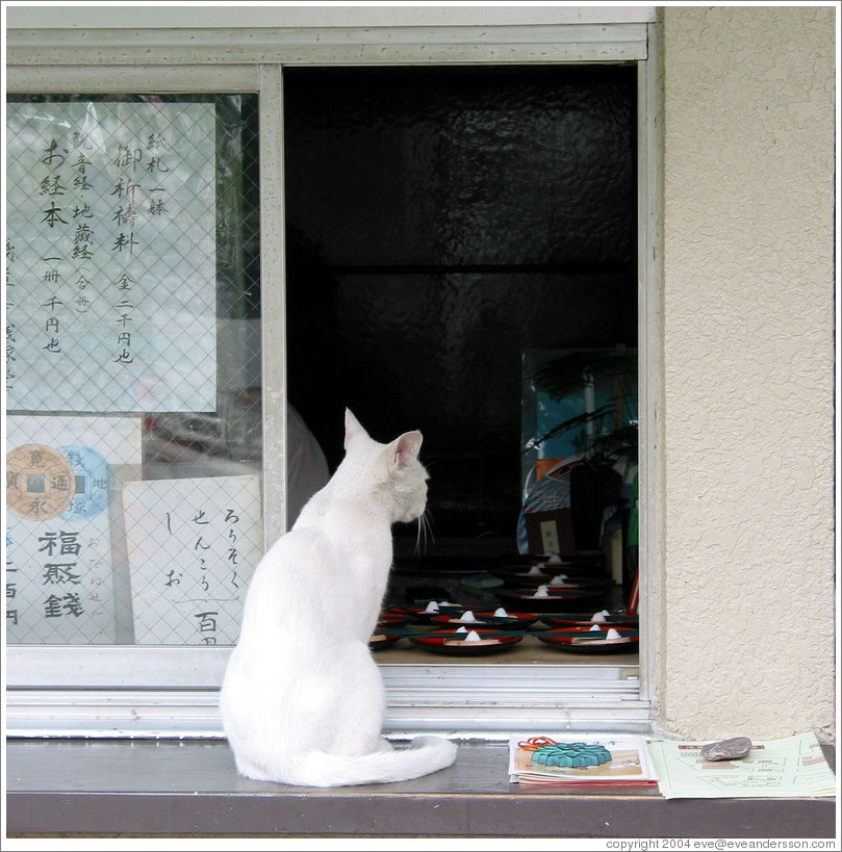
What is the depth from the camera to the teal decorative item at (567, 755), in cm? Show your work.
Opposite edges: (531, 756), (611, 754)
True span across the view ≈ 22.6 cm
Span in pixels = √((611 − 531)² + (756 − 754)²) = 80 px
Focal length ≈ 1010 px
Depth = focal length × true span ÷ span in pixels = 1010 × 22.6 ÷ 80 = 285.3 cm
